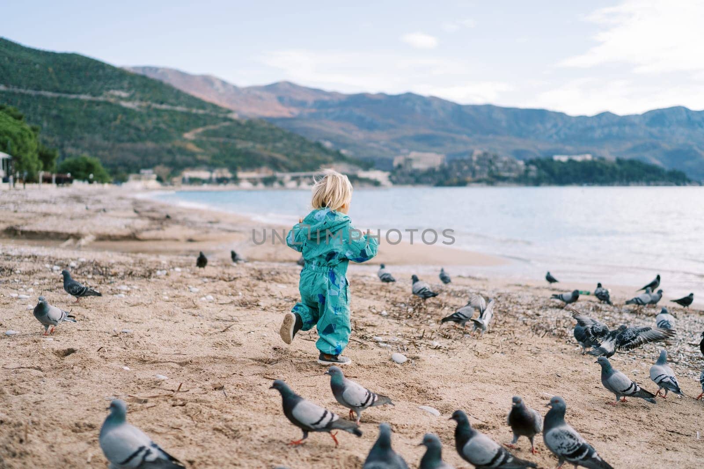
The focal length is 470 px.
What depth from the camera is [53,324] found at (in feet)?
16.2

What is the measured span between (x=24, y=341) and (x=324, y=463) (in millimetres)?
3537

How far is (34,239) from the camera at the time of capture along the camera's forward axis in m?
14.4

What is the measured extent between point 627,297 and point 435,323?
6.85 metres

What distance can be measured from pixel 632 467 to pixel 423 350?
254 cm

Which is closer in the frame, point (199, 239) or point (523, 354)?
point (523, 354)

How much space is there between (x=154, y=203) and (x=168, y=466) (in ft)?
142

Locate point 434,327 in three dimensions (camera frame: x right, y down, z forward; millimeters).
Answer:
(1187, 1353, 6773)

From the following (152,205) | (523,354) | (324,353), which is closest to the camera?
(324,353)

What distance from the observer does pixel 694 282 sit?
13977 millimetres

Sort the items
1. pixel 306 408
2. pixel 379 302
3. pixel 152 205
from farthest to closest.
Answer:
pixel 152 205
pixel 379 302
pixel 306 408

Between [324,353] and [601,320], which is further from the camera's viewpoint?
[601,320]

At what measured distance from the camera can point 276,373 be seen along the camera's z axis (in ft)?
14.2

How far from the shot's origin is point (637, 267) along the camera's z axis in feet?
54.0

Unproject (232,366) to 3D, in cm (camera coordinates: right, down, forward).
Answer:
(-113, 125, 444)

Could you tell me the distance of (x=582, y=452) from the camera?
321 cm

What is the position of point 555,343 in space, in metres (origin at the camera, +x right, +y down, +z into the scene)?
(2.92, 1.56, 6.70)

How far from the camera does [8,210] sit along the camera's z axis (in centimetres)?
1964

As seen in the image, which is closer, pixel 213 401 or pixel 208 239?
pixel 213 401

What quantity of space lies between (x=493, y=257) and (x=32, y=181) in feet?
181

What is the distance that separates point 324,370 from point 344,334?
0.40 metres

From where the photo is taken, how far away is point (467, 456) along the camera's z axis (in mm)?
3018

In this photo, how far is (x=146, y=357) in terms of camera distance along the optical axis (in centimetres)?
451
